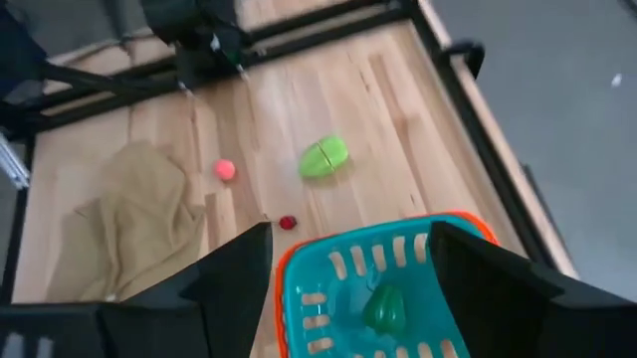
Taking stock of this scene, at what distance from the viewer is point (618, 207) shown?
1.18 metres

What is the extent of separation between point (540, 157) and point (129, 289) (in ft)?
4.74

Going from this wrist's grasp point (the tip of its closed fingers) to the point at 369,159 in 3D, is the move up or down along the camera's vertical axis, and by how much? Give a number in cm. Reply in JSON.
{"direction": "up", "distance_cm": 4.9}

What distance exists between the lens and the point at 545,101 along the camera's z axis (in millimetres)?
1375

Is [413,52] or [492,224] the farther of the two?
[413,52]

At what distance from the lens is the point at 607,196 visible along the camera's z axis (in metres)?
1.20

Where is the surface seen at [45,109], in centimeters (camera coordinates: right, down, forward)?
(-53.1, -13.3, 60.8)

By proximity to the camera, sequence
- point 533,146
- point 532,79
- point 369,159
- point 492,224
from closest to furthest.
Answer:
point 492,224 < point 369,159 < point 533,146 < point 532,79

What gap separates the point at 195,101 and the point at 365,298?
43.6 centimetres

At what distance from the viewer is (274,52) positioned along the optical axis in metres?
0.58

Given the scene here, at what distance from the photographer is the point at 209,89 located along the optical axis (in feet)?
1.89

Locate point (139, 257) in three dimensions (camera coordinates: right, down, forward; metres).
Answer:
(-0.263, 0.110, 0.456)

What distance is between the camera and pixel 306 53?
0.58 metres

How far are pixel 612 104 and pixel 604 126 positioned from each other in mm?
114

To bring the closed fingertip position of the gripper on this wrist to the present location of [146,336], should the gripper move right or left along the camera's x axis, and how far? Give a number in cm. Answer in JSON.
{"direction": "left", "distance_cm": 3.5}

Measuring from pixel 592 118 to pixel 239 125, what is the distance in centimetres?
147.6

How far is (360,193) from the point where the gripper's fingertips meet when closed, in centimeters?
35.6

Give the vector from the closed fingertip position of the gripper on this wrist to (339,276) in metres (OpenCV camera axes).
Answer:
(0.010, 0.108, 0.312)

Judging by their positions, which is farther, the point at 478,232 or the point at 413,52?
the point at 413,52

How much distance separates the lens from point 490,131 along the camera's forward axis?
0.45 m

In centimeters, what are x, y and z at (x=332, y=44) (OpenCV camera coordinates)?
(1.5, -24.2, 57.6)

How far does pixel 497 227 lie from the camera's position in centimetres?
41.7

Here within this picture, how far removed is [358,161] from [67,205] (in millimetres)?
484

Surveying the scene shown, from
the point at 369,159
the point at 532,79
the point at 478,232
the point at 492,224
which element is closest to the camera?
the point at 478,232

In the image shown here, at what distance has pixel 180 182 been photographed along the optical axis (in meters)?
0.49

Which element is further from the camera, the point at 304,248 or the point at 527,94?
the point at 527,94

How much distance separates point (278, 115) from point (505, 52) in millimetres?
1424
